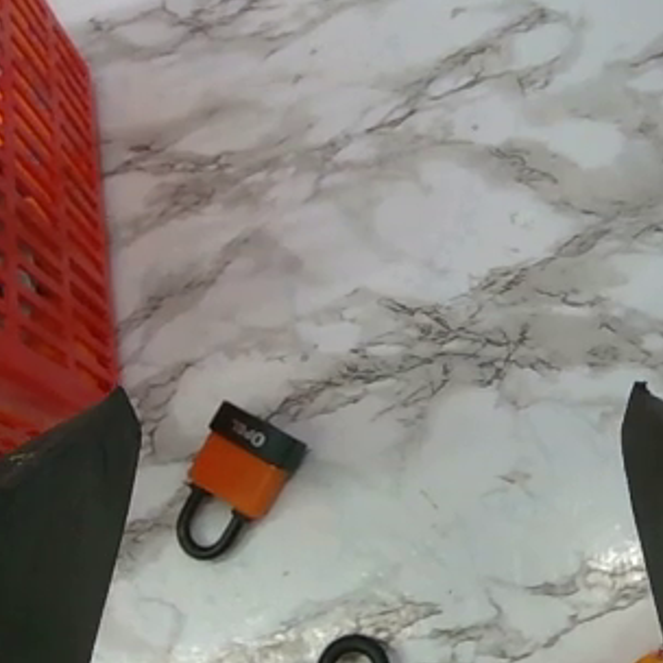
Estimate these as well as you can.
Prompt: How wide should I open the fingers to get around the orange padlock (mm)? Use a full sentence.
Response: The breadth of the orange padlock is about 43 mm.

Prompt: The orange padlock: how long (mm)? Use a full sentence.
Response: Measured along its longest side, the orange padlock is about 74 mm.

